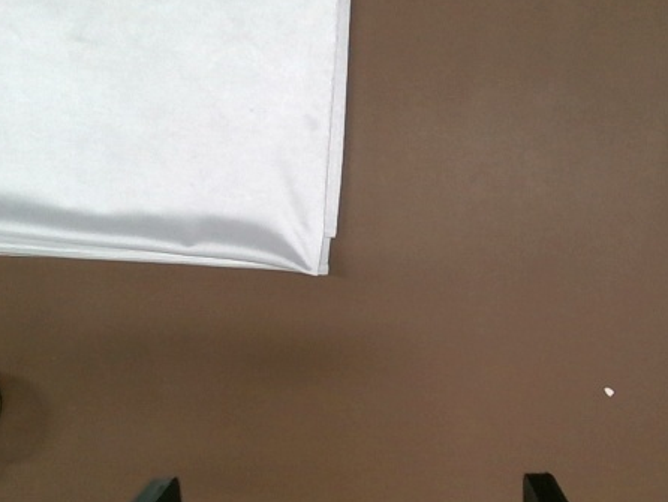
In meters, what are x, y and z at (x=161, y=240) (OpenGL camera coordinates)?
(-0.170, 0.010, -0.595)

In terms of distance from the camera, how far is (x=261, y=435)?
1.998 ft

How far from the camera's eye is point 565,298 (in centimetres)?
56.7

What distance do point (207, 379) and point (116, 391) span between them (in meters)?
0.097

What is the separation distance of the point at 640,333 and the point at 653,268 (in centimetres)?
6.7

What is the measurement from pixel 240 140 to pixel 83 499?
0.416 m

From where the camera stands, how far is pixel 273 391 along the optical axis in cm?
60.5

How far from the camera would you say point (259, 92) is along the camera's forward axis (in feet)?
1.908

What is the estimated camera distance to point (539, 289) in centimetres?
57.0

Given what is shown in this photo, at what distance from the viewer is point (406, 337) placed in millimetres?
587

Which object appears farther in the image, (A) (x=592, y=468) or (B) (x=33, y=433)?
(B) (x=33, y=433)

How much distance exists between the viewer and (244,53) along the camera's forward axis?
1.906ft

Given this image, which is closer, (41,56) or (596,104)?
(596,104)

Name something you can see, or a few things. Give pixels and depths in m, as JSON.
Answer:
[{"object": "shiny white folded cloth", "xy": [120, 75], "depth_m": 0.597}, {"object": "tiny white crumb", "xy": [608, 391], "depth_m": 0.569}]

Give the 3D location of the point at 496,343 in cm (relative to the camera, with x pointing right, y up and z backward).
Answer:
(16.7, -9.5, -57.8)

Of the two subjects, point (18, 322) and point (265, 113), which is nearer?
point (265, 113)

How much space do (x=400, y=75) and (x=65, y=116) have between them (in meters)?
0.334

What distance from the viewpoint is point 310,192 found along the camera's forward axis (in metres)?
0.576
